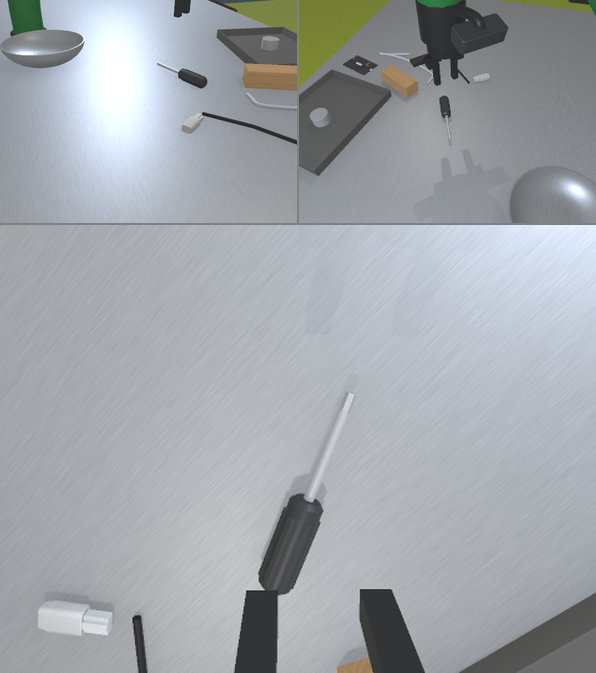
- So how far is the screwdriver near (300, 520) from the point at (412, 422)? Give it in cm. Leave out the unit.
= 8.2
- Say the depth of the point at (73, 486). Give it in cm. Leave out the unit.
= 26.3
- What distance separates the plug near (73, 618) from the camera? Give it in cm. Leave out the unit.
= 27.0
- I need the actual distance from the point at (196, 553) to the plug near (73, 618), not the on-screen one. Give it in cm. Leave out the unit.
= 8.3
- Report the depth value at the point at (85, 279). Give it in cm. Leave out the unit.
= 23.5
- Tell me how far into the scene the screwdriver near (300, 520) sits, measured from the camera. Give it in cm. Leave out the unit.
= 24.4
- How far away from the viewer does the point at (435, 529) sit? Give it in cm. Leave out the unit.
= 26.7
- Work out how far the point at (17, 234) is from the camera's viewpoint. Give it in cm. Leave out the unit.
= 22.9
